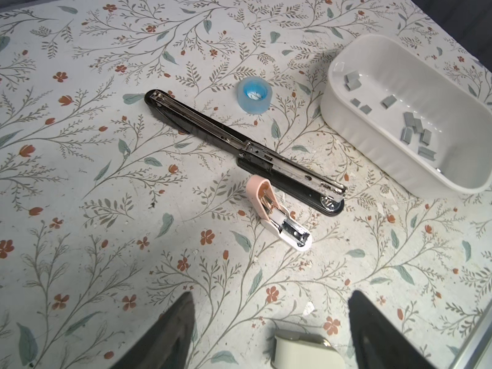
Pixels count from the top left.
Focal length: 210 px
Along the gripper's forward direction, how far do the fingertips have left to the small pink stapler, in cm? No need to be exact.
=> 14 cm.
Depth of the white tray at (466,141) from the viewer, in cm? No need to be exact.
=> 33 cm.
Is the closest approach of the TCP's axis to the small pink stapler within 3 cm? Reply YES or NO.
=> NO.
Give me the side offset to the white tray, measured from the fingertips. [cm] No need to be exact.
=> 31 cm right.
